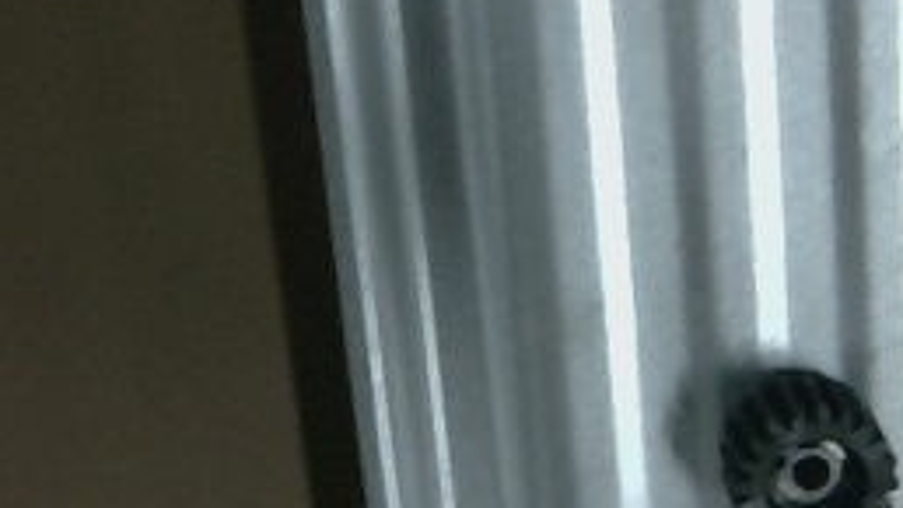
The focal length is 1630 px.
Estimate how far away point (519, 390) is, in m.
0.215
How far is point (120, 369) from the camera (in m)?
0.215
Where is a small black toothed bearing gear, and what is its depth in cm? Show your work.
Position in the image: (806, 446)
Endpoints: (734, 498), (873, 418)
Size in pixels = sqrt((873 - 734)^2 + (498 - 418)^2) = 160 px
Physical size ≈ 2.0 cm
Depth = focal length * physical size / size in pixels = 1630 * 2.0 / 160 = 20.4 cm
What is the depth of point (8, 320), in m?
0.213
